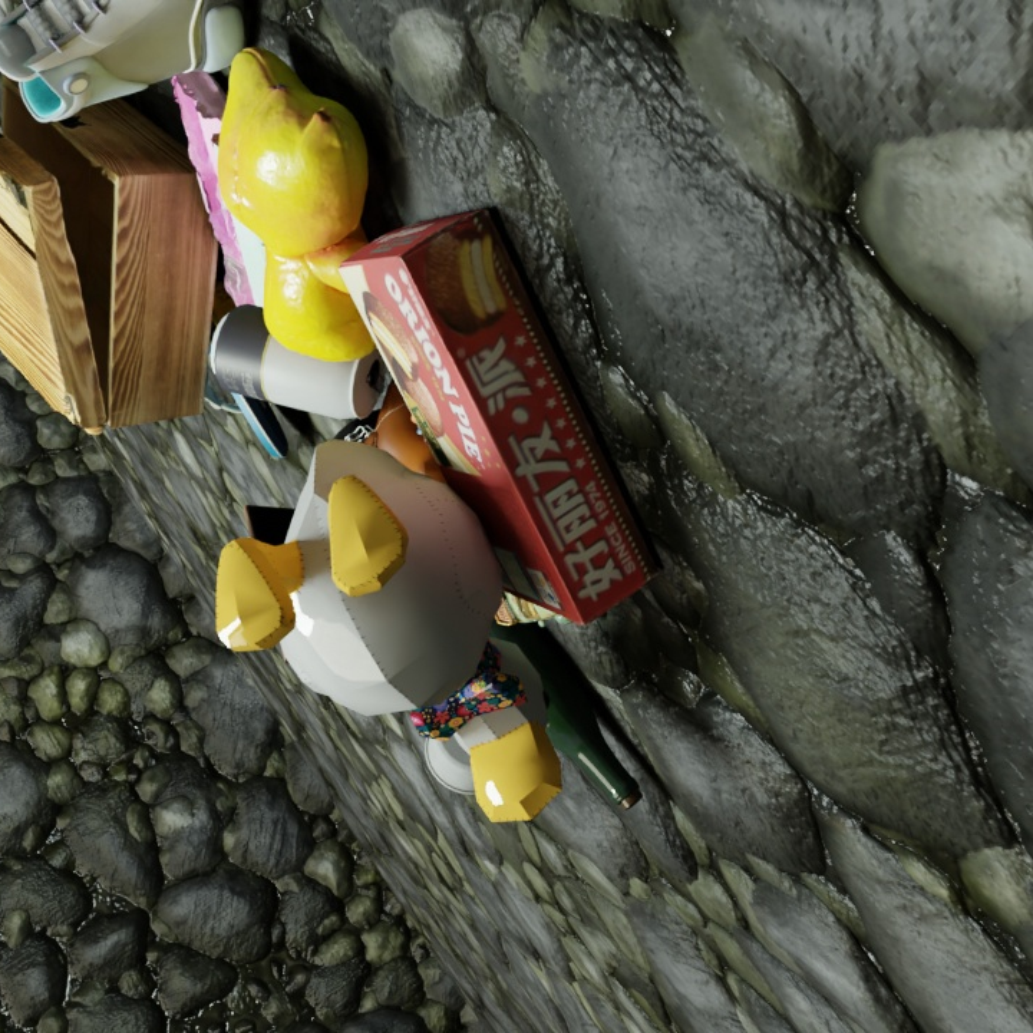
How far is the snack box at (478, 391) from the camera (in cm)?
76.6
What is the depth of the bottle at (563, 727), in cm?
98.8
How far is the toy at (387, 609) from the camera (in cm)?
80.4
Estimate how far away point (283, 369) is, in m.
0.898
